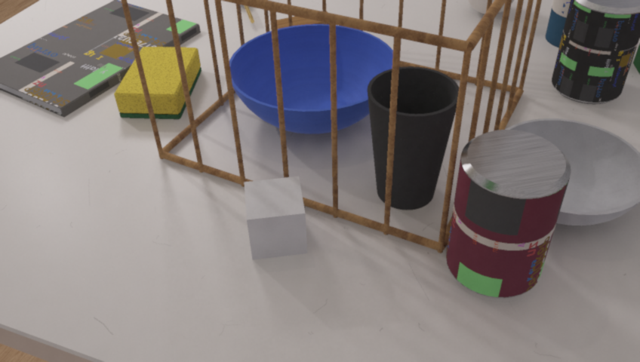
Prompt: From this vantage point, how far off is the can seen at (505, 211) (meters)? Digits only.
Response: 0.421

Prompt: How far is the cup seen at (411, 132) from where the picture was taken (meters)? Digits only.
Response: 0.492

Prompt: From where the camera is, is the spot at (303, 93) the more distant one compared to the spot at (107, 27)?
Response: no

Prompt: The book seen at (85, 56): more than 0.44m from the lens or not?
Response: yes

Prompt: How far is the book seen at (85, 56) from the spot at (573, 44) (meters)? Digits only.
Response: 0.556

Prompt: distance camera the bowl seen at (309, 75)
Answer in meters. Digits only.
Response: 0.715

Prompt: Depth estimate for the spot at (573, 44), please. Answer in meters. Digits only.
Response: 0.647

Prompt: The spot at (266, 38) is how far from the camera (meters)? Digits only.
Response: 0.696

